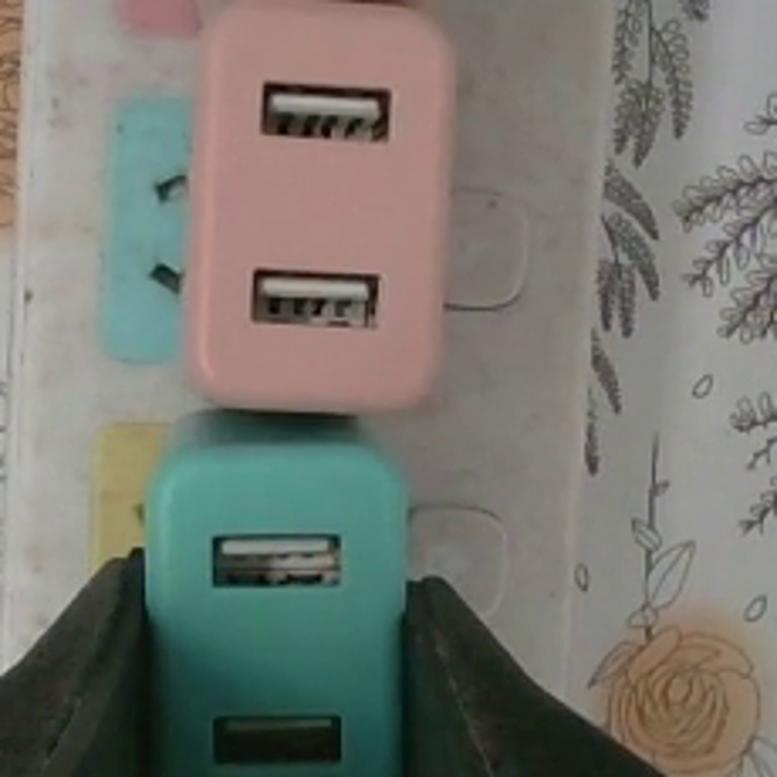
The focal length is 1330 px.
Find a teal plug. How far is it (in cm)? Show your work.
Location: (275, 518)
Edge pixels: (153, 624), (400, 624)
Apparent size = 400 - 153 = 247 px
Physical size ≈ 2.4 cm
Depth = focal length × physical size / apparent size = 1330 × 2.4 / 247 = 12.9 cm
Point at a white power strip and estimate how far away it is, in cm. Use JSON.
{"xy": [532, 5], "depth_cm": 17.5}
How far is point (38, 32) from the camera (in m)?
0.170
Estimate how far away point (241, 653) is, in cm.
12.8
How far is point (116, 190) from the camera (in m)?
0.171
